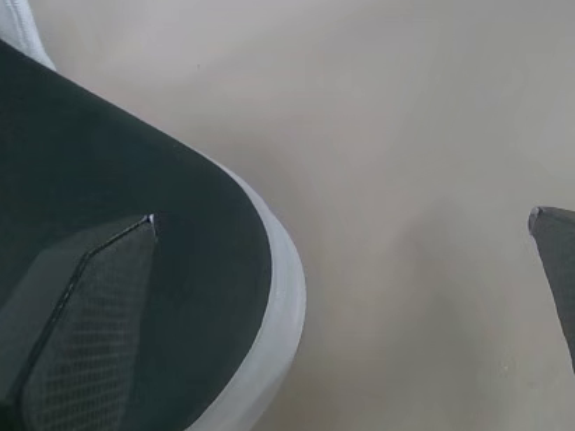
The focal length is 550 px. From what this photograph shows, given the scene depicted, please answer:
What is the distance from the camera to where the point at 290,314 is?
144mm

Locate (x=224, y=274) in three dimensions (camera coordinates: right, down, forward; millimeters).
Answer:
(-14, 14, 126)

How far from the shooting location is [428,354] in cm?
13.5

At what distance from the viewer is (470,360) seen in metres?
0.133

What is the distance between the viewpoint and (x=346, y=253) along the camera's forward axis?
0.155 meters

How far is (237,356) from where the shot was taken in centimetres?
12.5

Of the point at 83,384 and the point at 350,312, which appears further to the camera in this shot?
the point at 350,312

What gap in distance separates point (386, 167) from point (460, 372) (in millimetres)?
67

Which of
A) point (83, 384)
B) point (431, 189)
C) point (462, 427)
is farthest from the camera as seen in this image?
point (431, 189)

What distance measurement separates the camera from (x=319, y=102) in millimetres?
192

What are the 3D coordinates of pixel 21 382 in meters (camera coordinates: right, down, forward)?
(-0.027, 0.017, 0.057)

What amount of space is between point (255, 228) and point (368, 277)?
36 mm

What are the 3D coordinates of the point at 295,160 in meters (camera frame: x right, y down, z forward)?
(0.003, -0.018, 0.178)

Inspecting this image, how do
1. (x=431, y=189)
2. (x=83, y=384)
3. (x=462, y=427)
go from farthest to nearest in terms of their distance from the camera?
(x=431, y=189), (x=462, y=427), (x=83, y=384)

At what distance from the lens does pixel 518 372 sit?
0.130m

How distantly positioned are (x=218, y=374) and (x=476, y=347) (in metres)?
0.063

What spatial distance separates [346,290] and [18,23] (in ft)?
0.413

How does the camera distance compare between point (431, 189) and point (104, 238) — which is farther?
point (431, 189)

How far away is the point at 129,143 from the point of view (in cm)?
14.3

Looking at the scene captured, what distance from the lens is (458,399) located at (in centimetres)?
12.8

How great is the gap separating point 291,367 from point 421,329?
3.4 centimetres

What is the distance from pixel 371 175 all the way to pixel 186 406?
89mm

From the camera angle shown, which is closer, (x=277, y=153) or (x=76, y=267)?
(x=76, y=267)
